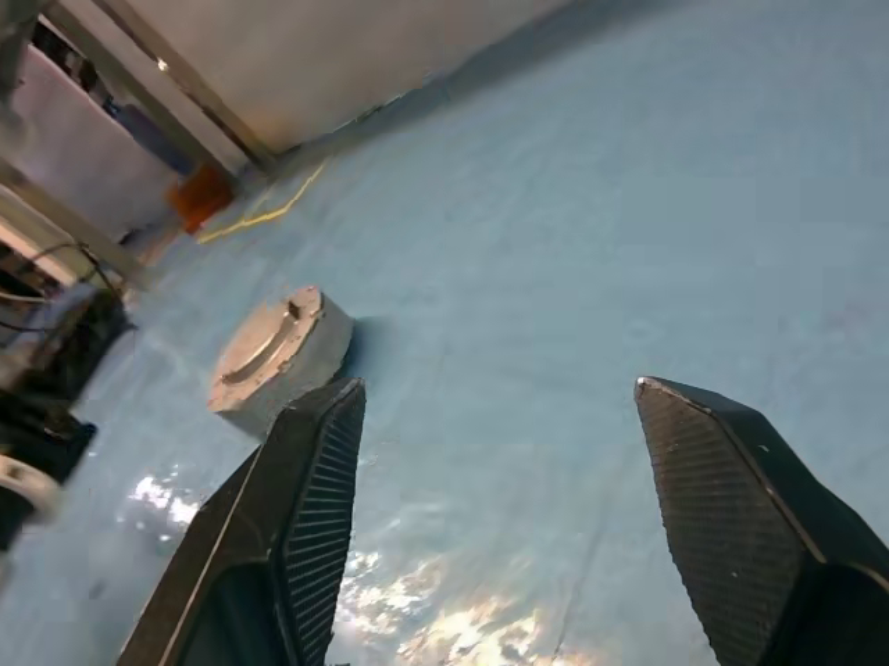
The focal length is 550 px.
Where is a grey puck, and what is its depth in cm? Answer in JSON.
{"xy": [279, 361], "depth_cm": 31.1}
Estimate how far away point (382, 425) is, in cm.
28.1
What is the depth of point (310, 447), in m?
0.075
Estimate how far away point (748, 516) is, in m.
0.068
